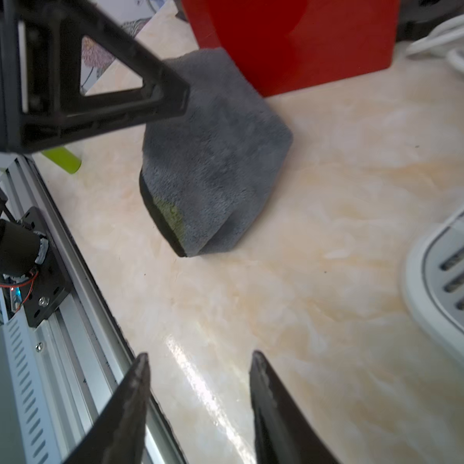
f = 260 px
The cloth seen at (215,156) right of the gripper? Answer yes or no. Yes
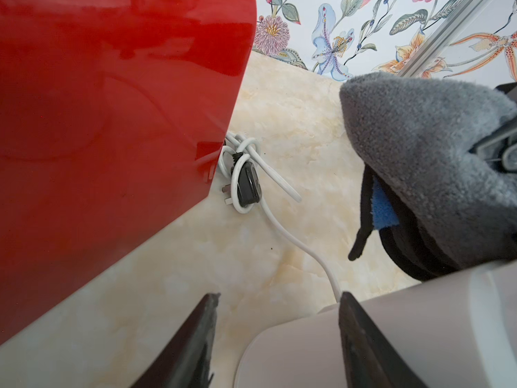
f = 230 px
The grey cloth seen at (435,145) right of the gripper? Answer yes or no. Yes
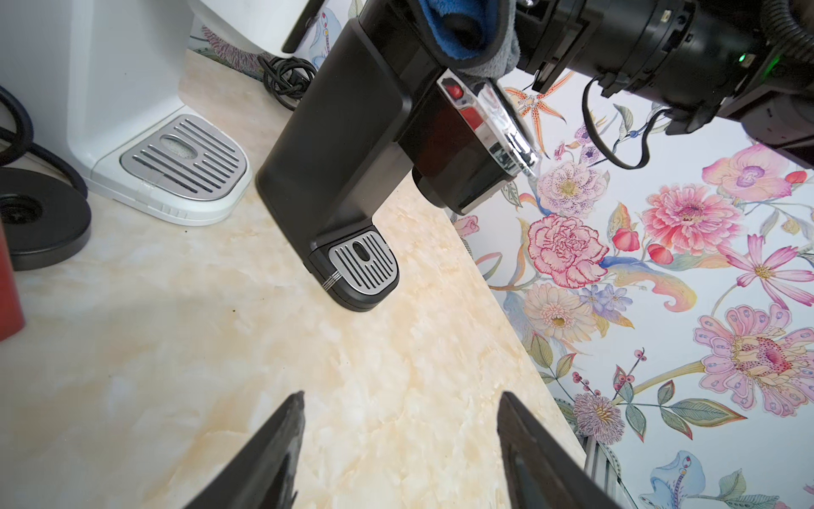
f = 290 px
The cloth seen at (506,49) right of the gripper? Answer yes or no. Yes
